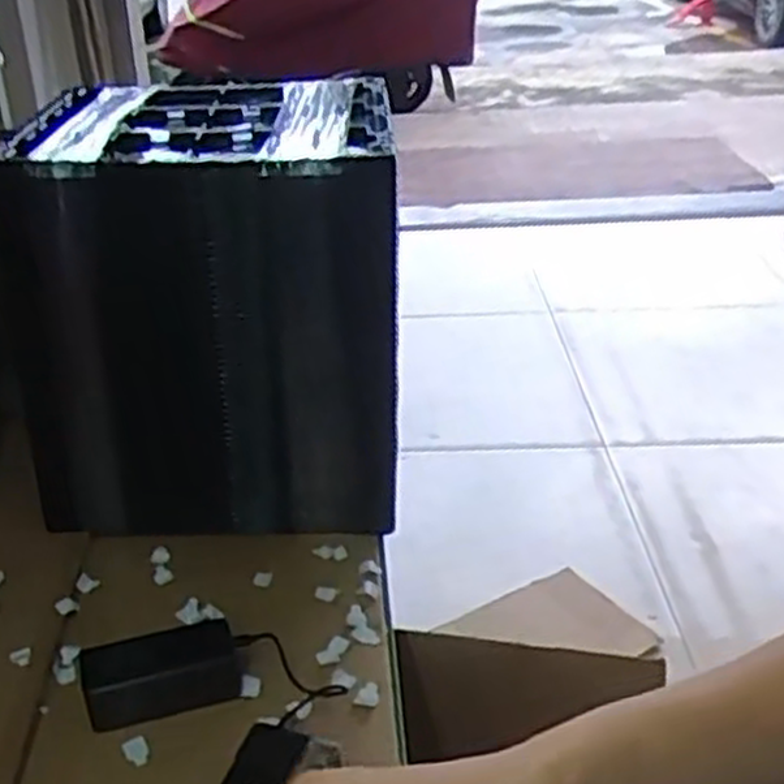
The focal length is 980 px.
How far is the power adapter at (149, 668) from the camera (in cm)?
83.8
